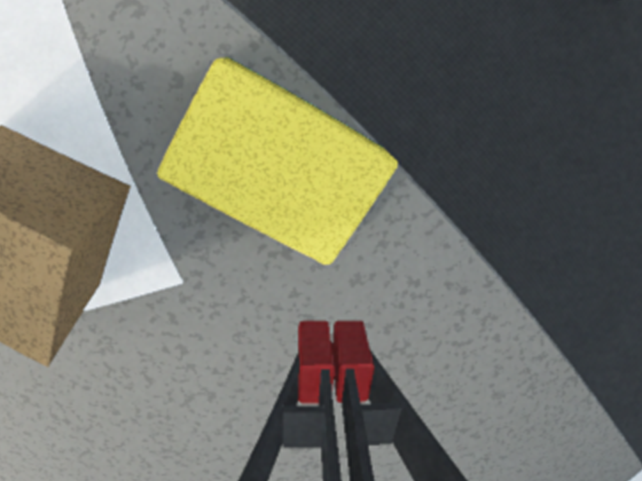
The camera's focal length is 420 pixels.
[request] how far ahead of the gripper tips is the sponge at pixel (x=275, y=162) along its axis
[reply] 11.6 cm or so.
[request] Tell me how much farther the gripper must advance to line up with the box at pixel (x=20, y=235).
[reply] 5.8 cm more.
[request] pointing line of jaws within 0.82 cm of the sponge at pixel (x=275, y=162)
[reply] No
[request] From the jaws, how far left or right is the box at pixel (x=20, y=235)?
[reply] It comes to 12.4 cm left.
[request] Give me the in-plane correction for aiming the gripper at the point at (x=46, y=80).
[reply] 15.2 cm left and 5.5 cm up in the tool frame.
